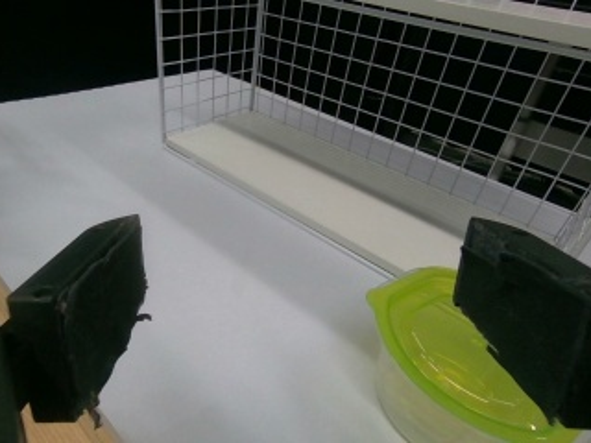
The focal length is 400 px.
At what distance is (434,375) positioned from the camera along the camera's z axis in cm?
19.8

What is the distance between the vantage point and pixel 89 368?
0.213 ft

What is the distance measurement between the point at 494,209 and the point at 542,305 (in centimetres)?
39.6

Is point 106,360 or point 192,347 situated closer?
point 106,360

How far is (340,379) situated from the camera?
0.254m

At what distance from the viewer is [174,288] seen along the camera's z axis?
0.291 m

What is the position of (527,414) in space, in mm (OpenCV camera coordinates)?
(102, 85, 186)

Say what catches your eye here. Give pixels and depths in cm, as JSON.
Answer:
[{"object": "container", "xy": [451, 370], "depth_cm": 20.4}]

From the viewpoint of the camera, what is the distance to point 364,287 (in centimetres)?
32.6

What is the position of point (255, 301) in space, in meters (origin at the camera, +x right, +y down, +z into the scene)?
(-0.030, 0.059, 0.295)

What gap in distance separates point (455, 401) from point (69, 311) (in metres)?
0.175

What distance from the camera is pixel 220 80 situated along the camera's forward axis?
2.293ft

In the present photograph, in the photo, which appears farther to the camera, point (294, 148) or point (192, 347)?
point (294, 148)

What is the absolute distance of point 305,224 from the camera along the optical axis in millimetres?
378

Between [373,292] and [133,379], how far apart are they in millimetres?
149

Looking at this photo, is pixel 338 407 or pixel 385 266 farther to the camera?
pixel 385 266

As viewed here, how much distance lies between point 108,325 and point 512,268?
0.251ft

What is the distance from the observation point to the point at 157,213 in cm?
36.3
